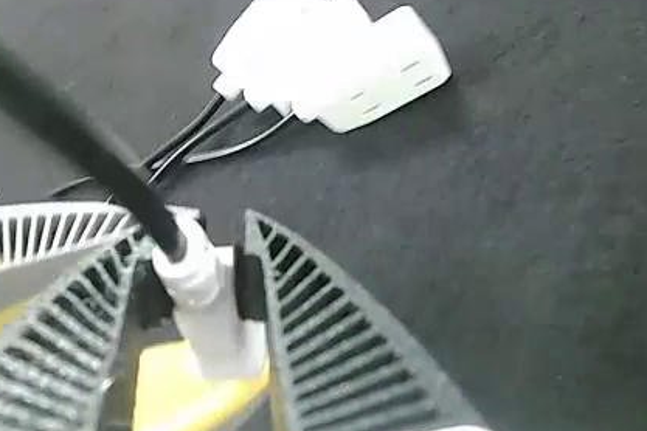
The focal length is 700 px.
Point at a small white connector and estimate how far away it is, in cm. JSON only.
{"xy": [228, 344], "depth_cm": 12.9}
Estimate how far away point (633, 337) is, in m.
0.195
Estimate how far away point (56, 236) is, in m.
0.165
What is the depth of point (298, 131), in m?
0.284
